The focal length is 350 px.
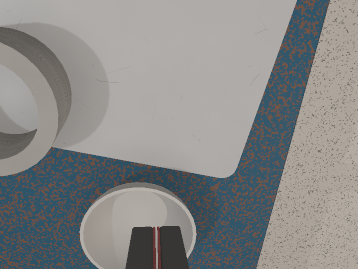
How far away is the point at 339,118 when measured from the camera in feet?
3.361

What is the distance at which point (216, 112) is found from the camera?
0.302 meters

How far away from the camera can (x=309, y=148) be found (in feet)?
3.467

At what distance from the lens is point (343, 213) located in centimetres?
116.7

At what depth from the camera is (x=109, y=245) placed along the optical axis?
33.2cm

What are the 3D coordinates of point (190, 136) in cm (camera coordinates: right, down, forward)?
(1.0, 0.2, 30.9)

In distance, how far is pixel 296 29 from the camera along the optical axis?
0.280m

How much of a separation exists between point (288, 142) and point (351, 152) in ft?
2.834

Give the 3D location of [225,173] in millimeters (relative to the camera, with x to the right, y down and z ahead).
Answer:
(43, 37, 328)

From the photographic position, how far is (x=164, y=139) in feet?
1.011

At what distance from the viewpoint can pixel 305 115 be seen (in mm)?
1011

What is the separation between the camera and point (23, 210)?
327 millimetres

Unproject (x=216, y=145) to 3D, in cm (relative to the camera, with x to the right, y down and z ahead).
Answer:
(3.4, 1.0, 31.5)
